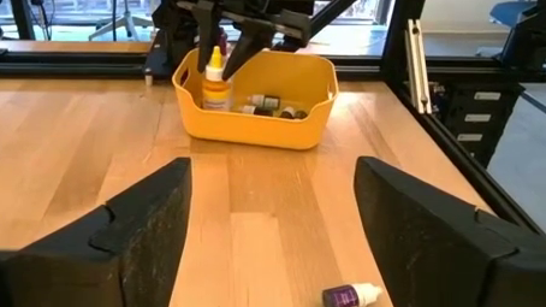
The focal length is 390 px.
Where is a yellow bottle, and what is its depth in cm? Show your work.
Pixel: (217, 89)
Opposite edges: (216, 46), (216, 110)
Apparent size = 110 − 46 = 64 px
True size ≈ 7.9 cm
Depth = focal length × true size / apparent size = 390 × 7.9 / 64 = 48.1 cm
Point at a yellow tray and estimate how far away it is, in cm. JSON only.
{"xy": [289, 75], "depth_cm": 56.7}
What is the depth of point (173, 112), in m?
0.565
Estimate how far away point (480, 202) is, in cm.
42.7
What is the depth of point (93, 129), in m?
0.521
